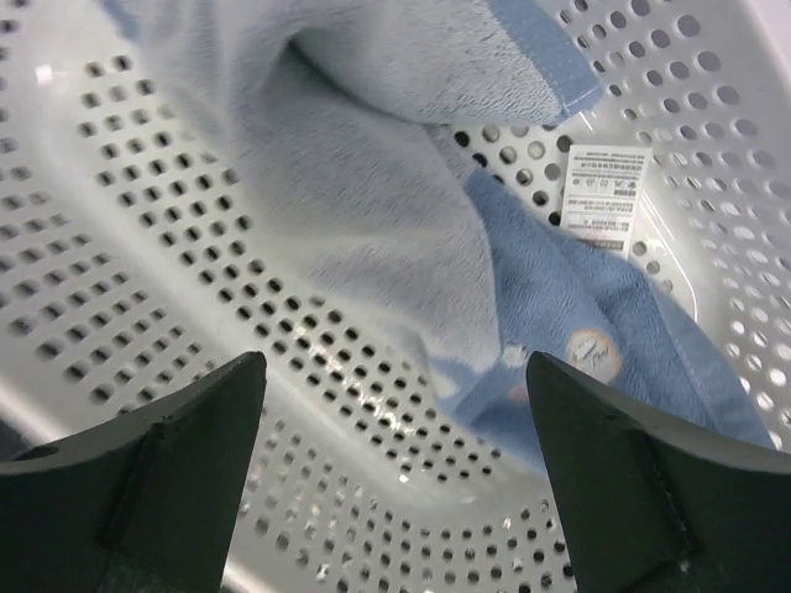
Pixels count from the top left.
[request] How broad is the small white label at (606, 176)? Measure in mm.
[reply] 30 mm
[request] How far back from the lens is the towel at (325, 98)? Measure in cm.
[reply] 16 cm
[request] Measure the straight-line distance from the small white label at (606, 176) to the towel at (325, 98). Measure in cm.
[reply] 12 cm
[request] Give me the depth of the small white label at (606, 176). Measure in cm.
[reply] 20 cm
